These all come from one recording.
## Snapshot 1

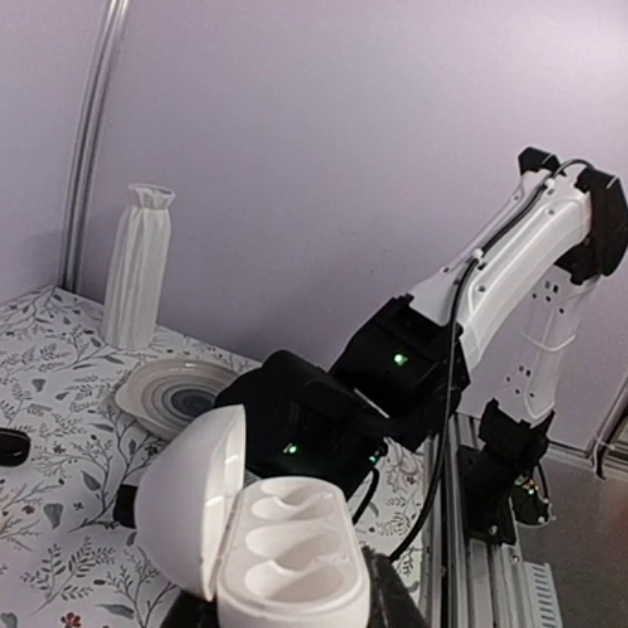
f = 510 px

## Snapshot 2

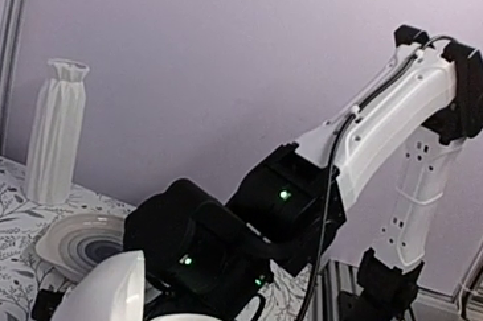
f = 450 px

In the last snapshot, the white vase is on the left.
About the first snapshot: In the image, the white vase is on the left.
